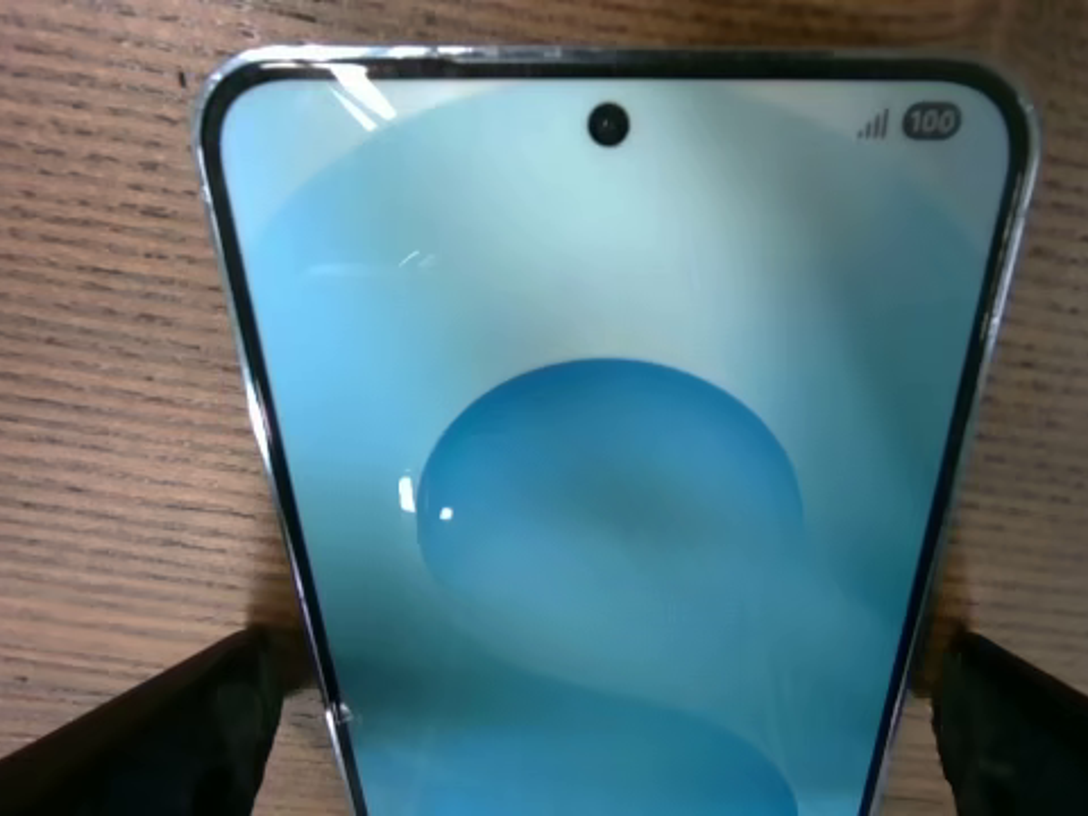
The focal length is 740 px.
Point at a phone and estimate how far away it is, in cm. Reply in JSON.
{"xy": [619, 270], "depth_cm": 7.2}
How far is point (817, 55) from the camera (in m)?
0.07
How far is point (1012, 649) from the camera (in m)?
0.10
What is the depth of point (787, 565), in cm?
8.7
